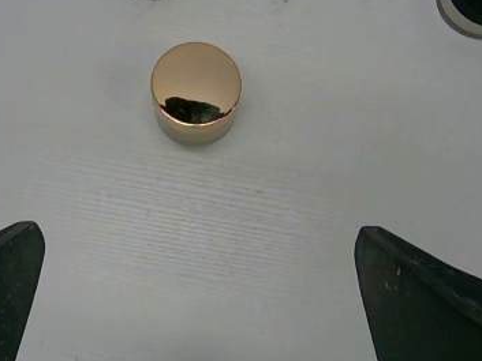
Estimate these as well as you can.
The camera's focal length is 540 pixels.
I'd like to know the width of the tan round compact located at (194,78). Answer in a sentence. The real width of the tan round compact located at (194,78) is roughly 0.053 meters.
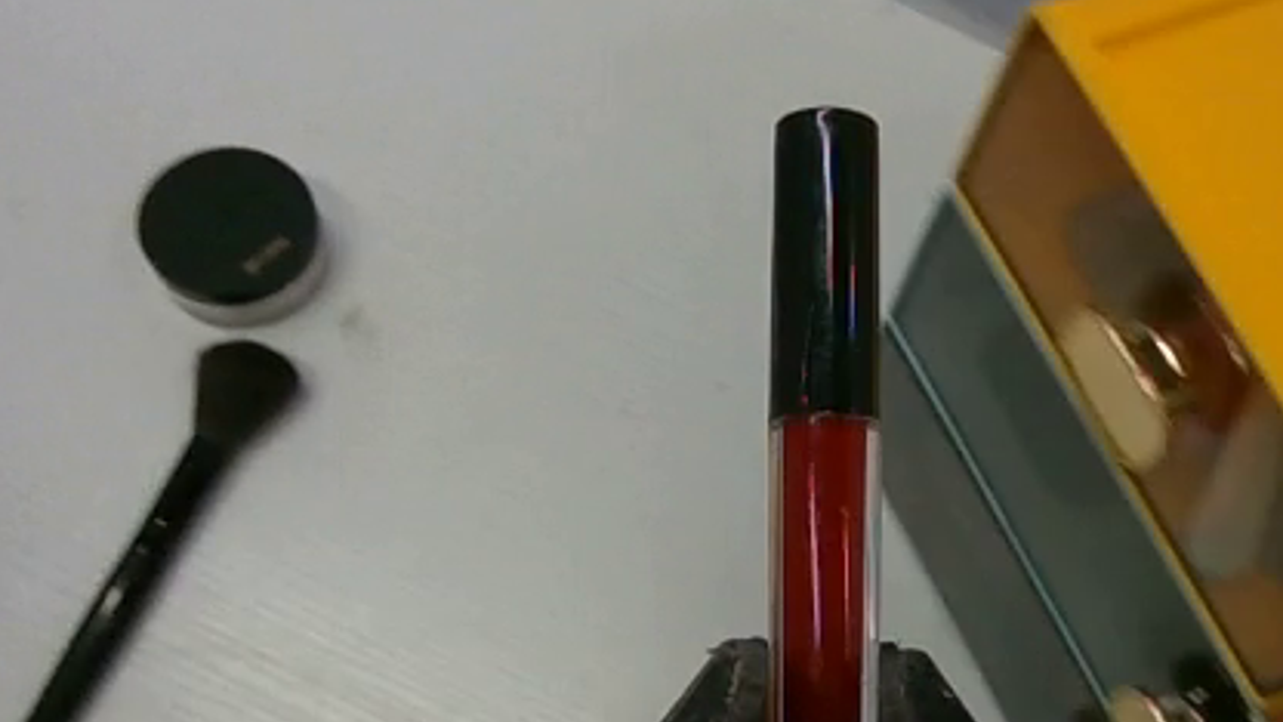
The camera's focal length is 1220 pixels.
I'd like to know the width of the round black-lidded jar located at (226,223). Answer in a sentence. The real width of the round black-lidded jar located at (226,223) is roughly 0.059 meters.
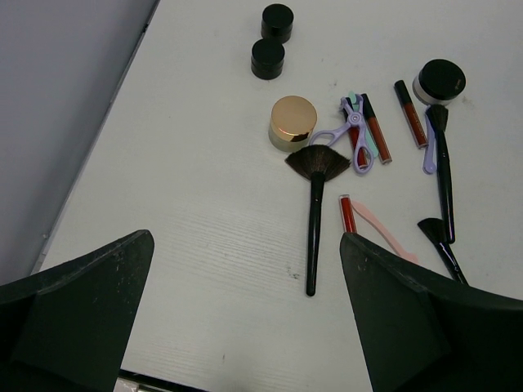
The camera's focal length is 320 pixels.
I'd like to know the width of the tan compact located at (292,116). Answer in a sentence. The real width of the tan compact located at (292,116) is roughly 0.051 meters.
